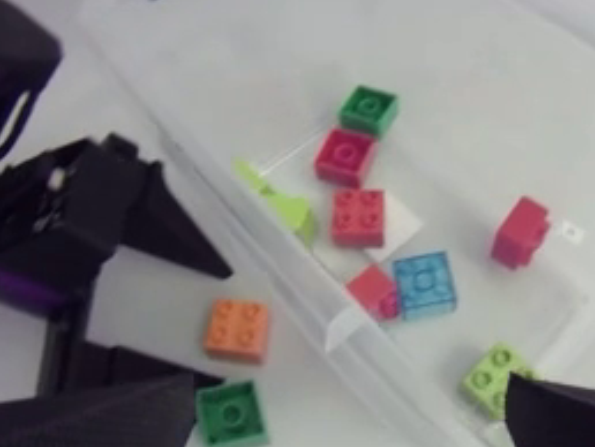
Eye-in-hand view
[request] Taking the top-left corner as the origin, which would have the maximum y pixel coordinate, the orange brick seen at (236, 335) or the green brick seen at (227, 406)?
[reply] The green brick.
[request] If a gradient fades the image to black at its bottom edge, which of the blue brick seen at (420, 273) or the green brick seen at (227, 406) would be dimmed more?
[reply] The green brick.
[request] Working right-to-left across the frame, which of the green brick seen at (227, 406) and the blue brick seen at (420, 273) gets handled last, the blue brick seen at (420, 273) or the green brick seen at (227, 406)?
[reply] The green brick.
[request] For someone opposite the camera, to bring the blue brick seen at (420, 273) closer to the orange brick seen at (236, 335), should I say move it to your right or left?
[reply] Right.
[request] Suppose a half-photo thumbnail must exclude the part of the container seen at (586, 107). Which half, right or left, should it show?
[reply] Left.
